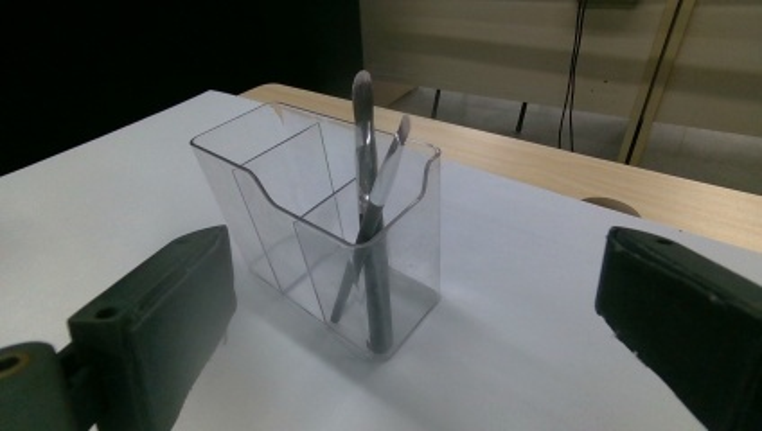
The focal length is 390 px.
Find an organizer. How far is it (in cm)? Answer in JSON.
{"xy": [275, 157], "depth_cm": 20.8}
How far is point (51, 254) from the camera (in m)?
0.310
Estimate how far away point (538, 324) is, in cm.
21.3
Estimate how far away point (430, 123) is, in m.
0.465
